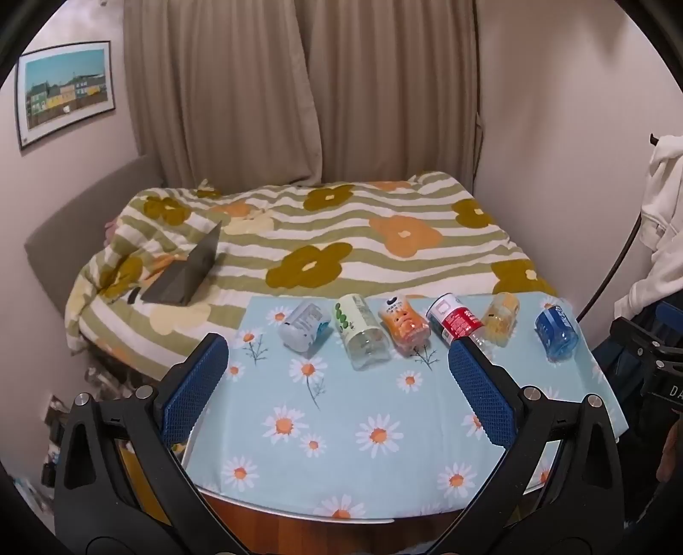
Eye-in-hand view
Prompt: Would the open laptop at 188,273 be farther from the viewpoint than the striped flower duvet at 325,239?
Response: No.

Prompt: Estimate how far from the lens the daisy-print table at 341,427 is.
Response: Approximately 31.7 centimetres.

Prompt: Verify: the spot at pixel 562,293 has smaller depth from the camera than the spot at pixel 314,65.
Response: Yes.

